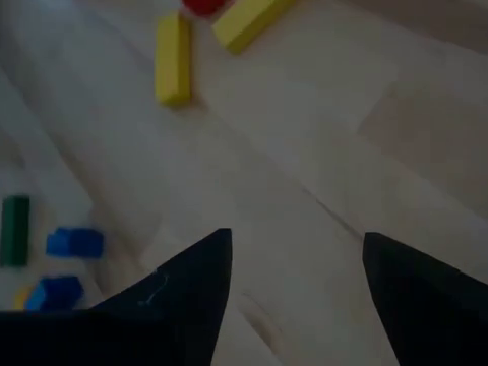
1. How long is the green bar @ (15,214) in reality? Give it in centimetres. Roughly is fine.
7
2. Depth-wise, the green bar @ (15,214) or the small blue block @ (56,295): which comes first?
small blue block
